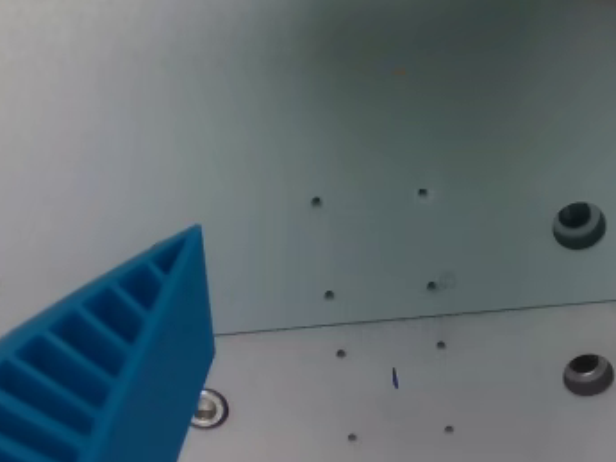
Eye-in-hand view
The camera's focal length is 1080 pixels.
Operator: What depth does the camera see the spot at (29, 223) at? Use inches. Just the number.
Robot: 12.0
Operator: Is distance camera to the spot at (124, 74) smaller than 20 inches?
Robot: yes
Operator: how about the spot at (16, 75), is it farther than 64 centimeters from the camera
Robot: no
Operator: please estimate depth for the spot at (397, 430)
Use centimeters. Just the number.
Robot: 33.1
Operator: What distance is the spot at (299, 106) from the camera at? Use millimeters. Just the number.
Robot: 284
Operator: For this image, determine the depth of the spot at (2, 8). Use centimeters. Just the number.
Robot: 27.7
